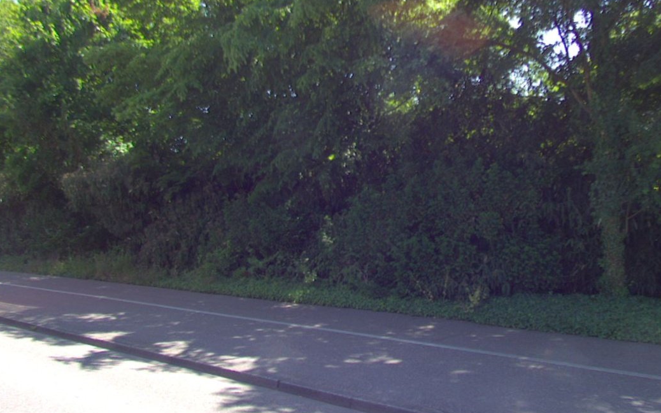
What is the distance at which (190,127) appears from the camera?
18409 mm

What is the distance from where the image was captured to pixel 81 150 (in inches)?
812

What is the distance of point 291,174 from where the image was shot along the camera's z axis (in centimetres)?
1467

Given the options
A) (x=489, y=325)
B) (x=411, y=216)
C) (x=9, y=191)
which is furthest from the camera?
(x=9, y=191)

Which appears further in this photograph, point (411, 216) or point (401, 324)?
point (411, 216)

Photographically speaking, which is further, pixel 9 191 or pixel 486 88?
pixel 9 191

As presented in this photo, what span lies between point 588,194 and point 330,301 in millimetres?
5318

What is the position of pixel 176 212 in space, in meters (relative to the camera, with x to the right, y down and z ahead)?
(-4.57, 0.18, 19.05)

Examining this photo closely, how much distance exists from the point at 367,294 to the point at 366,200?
335 centimetres

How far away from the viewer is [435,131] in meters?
12.9

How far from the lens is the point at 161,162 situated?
71.7 feet

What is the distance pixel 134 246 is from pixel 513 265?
13.2 metres

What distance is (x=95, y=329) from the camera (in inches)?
432

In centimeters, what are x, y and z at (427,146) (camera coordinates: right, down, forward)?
(221, -134, 1441)

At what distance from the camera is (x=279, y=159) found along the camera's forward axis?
15.2 metres

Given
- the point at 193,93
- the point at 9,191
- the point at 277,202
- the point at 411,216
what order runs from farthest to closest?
the point at 9,191, the point at 193,93, the point at 277,202, the point at 411,216

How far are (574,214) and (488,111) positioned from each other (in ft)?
7.90

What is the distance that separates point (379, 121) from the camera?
1621 centimetres

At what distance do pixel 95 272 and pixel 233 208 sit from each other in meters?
4.39

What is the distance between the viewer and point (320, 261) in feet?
46.4

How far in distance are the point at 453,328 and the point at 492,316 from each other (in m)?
0.66

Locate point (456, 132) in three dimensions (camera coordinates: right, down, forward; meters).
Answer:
(2.47, -1.42, 12.43)
